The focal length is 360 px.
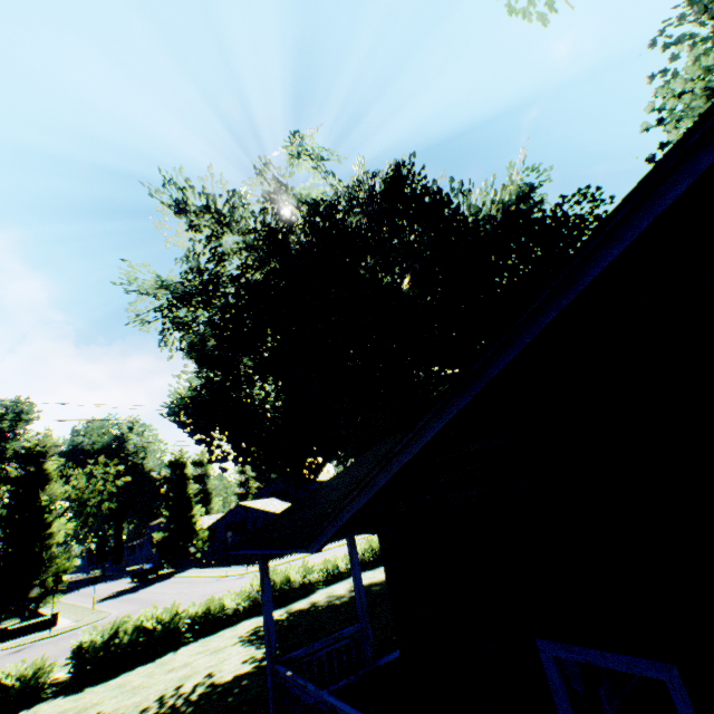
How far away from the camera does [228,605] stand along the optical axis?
1688 cm

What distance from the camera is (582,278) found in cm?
255

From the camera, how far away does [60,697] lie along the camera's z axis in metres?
11.7

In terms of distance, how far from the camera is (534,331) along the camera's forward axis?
2.81 metres

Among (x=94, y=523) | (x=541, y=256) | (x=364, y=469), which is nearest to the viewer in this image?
(x=364, y=469)

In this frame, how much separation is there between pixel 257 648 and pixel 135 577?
4406 cm

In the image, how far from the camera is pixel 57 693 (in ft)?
39.8

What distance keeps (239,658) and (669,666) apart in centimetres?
1375

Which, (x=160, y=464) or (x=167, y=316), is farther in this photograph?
(x=160, y=464)

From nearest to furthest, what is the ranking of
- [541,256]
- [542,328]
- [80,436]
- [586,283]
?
[586,283]
[542,328]
[541,256]
[80,436]

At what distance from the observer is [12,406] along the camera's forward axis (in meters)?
50.2

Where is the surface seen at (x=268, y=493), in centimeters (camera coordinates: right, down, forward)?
(-1451, 2236, 5841)

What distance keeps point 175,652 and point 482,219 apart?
76.6 feet

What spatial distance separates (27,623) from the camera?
76.4 feet

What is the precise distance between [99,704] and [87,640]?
152 inches

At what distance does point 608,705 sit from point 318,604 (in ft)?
44.6

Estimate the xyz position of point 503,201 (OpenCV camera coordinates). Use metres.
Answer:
(7.56, -8.02, 18.39)

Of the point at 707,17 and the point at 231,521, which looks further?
the point at 231,521

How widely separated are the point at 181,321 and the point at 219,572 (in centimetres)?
2859

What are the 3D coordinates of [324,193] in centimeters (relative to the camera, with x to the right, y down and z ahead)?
(-185, -920, 2009)

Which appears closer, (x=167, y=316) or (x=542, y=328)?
(x=542, y=328)

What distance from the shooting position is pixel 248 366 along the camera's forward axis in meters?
17.4

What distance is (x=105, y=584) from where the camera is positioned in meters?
49.0
